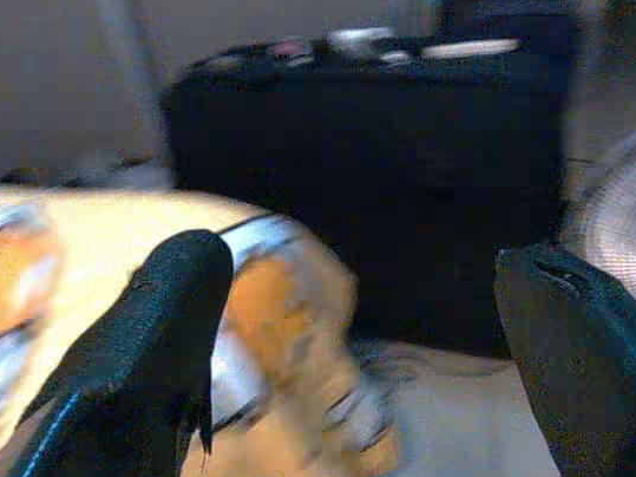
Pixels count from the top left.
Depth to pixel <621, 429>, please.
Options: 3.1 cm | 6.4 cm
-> 6.4 cm
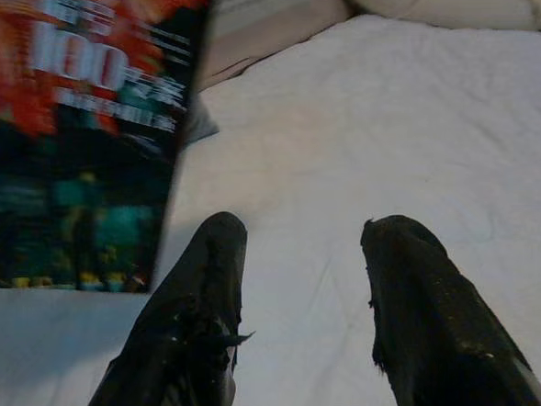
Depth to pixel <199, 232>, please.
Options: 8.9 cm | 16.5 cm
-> 8.9 cm
